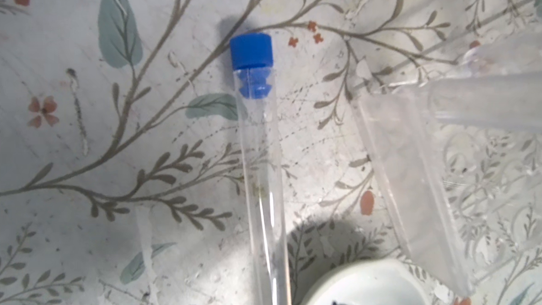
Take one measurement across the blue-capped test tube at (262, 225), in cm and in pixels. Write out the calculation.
Actual size ~ 1.5 cm
Edges: (249, 227), (284, 224)
Apparent size = sqrt((284 - 249)**2 + (227 - 224)**2) = 35 px
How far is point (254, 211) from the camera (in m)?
0.13
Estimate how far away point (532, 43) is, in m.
0.15
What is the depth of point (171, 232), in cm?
12.4
